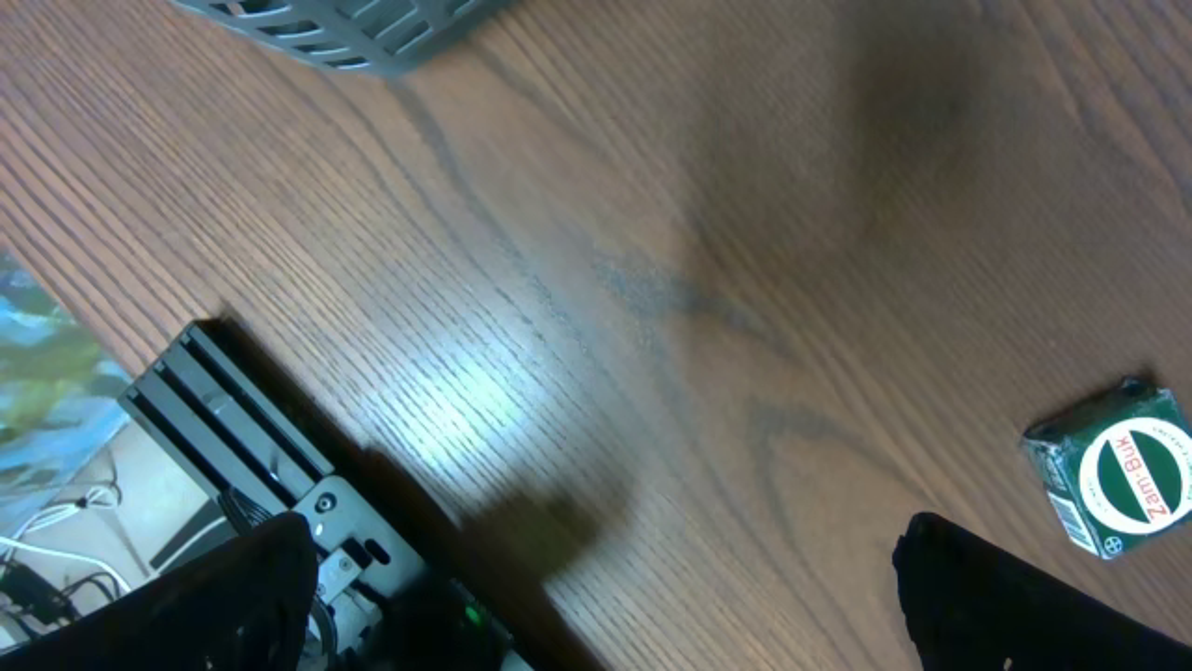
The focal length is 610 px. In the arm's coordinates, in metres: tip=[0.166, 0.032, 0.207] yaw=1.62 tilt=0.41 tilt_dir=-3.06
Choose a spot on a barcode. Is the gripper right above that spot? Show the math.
Barcode: at (1066, 509)
Going straight down, the gripper lands at: (605, 379)
Error right in the picture ≈ 0.230 m
Error up in the picture ≈ -0.060 m
Picture right, in the arm's axes = (cos(yaw), sin(yaw)) = (cos(1.62), sin(1.62)) = (-0.049, 0.999)
Picture up, in the arm's axes = (-sin(yaw), cos(yaw)) = (-0.999, -0.049)
Move = error right · picture right + error up · picture up = 0.230 · (-0.049, 0.999) + (-0.060) · (-0.999, -0.049) = (0.049, 0.233) m
Goal = tip + move = (0.166, 0.032) + (0.049, 0.233) = (0.215, 0.265) m
Distance to move = √(0.049² + 0.233²) = 0.238 m
Lined up (within 0.02 m)? 0.238 ≥ 0.02, so no
